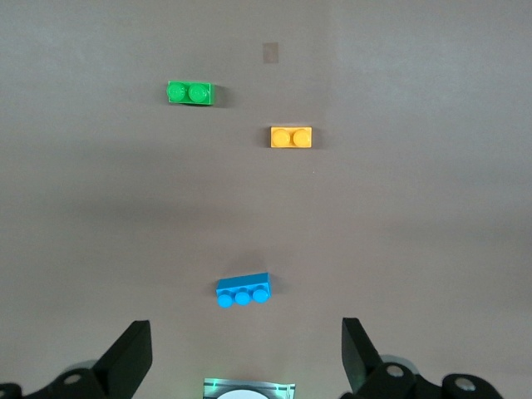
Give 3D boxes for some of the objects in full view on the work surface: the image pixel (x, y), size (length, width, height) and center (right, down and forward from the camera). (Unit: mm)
1. green toy brick: [178, 91], [65, 31, 52], [-112, -162, 493] mm
2. yellow toy brick: [281, 136], [60, 29, 49], [38, -100, 510] mm
3. blue toy brick: [241, 290], [97, 40, 44], [-40, 161, 590] mm

